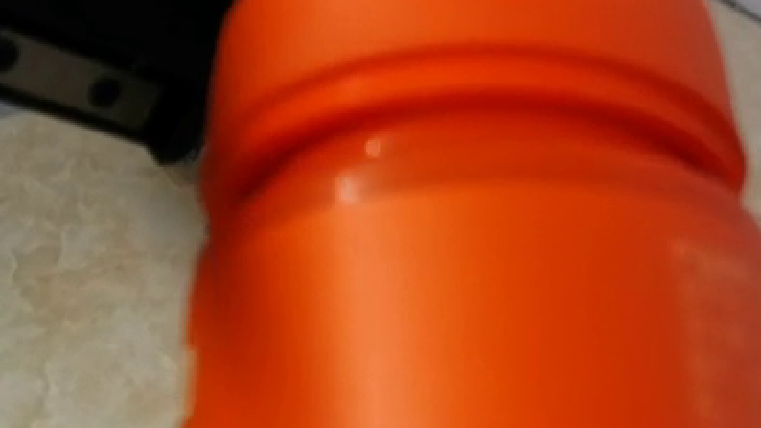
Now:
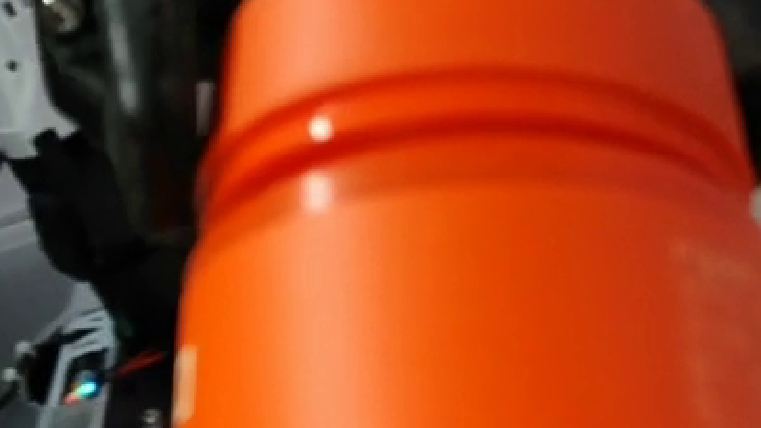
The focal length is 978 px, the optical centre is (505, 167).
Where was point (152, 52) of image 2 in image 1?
moved
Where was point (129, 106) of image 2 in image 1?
moved
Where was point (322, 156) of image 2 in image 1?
moved
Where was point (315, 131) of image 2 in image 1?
moved
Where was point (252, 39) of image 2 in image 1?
moved
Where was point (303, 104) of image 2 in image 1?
moved
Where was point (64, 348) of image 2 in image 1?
out of view
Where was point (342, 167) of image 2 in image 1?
moved
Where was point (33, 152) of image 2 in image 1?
out of view
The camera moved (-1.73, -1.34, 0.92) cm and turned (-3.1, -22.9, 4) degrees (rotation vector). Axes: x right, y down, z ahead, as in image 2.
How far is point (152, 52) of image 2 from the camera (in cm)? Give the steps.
Same point in image 1: it moved, so can't triangulate
Depth ≈ 7.7 cm
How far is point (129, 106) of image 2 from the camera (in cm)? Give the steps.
Same point in image 1: it moved, so can't triangulate
Depth ≈ 7.6 cm
